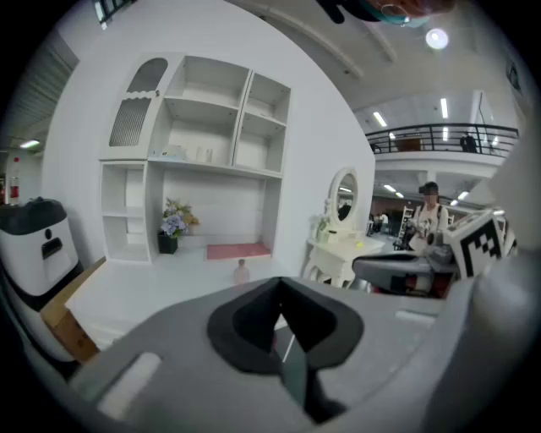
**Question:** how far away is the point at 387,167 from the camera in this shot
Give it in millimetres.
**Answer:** 3186

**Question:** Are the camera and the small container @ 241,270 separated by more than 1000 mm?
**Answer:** No.

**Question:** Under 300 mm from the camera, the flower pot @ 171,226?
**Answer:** No.

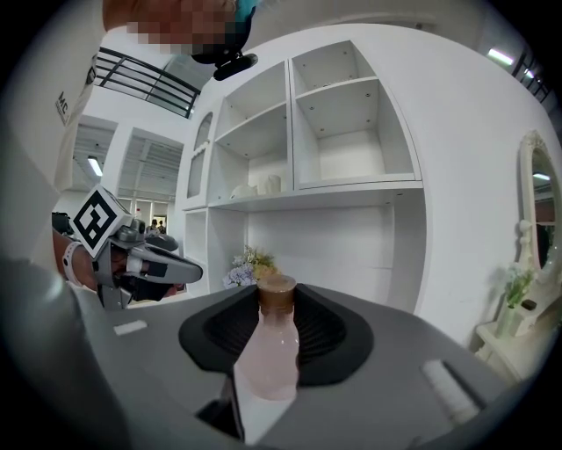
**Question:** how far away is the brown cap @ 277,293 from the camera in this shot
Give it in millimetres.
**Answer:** 94

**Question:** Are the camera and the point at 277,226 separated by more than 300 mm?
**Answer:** Yes.

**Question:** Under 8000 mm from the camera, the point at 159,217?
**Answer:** Yes.

